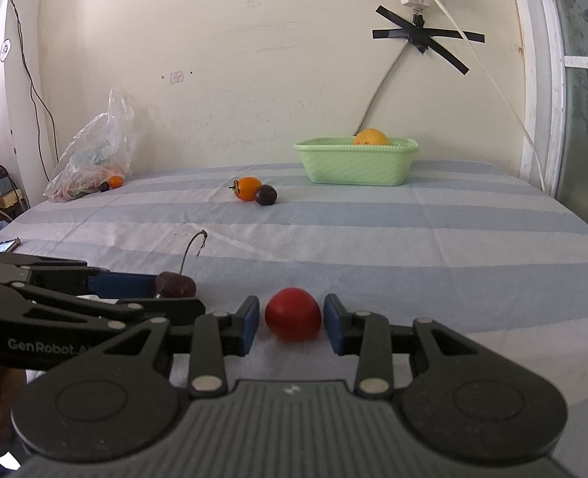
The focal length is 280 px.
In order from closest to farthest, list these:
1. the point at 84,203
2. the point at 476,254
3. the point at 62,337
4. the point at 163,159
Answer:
the point at 62,337, the point at 476,254, the point at 84,203, the point at 163,159

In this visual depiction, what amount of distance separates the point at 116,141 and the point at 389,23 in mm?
639

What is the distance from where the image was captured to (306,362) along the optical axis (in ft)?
0.44

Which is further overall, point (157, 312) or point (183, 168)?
point (183, 168)

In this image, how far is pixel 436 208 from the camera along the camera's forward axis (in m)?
0.27

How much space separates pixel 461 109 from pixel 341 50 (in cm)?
26.1

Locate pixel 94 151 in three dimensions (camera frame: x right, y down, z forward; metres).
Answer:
(-0.461, -0.201, 0.508)

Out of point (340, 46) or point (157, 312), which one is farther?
point (340, 46)

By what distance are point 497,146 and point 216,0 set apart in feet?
2.16

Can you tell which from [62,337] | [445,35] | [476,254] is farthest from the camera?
[445,35]

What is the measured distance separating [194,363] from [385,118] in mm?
535

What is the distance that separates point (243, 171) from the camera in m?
0.50

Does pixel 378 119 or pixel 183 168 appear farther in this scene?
pixel 183 168

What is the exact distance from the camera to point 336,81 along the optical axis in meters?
0.47

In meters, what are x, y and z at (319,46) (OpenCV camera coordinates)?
(0.050, -0.360, 0.438)

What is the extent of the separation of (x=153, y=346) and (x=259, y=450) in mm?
46

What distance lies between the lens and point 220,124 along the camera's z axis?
0.55 m

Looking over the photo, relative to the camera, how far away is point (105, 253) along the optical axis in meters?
0.25

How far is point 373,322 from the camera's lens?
0.09 metres

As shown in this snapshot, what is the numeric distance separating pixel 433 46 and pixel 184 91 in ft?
1.71

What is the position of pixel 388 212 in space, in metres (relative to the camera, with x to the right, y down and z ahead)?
(0.096, -0.026, 0.273)

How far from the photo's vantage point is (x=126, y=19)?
43.2cm

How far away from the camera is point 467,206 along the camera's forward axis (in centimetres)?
27.0
